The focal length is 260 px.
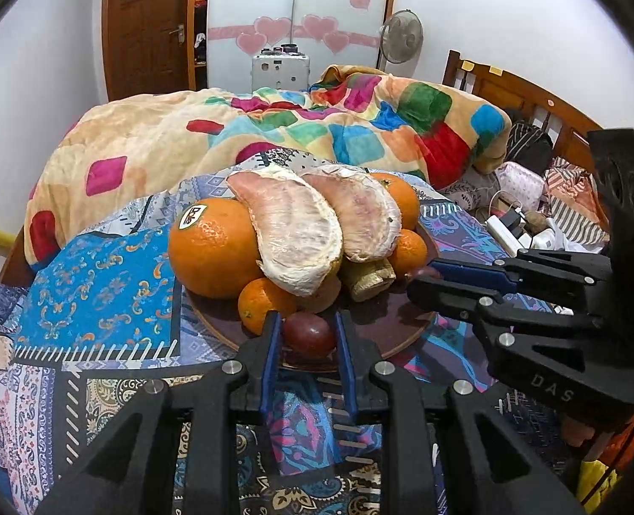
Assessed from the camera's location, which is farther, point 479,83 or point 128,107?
point 479,83

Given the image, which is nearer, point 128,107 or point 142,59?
point 128,107

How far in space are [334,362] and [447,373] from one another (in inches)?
3.24

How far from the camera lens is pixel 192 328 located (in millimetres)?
155

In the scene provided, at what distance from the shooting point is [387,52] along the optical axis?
1243 millimetres

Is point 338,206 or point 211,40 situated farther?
point 211,40

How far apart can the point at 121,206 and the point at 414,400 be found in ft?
1.501

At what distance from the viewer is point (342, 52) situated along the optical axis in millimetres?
1552

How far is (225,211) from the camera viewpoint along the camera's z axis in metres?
0.143

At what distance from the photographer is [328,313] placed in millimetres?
165

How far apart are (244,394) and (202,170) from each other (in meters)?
0.375

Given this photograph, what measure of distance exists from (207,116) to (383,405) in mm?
657

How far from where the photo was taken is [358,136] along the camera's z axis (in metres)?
0.517

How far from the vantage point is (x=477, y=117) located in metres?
0.463

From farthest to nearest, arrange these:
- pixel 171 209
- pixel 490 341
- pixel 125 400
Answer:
1. pixel 171 209
2. pixel 125 400
3. pixel 490 341

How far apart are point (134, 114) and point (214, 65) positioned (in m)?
1.363

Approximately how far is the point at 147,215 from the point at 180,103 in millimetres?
524

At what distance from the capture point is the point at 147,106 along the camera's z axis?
52.1 cm

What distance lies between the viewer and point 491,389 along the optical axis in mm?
131

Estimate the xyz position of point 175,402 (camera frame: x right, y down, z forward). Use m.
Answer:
(-0.043, 0.045, 0.062)

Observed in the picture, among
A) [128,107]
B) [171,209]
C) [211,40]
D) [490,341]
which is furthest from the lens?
[211,40]

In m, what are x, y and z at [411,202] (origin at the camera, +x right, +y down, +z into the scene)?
(0.075, -0.043, 0.192)

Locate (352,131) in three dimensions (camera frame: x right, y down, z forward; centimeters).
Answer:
(7.9, -27.6, 52.5)
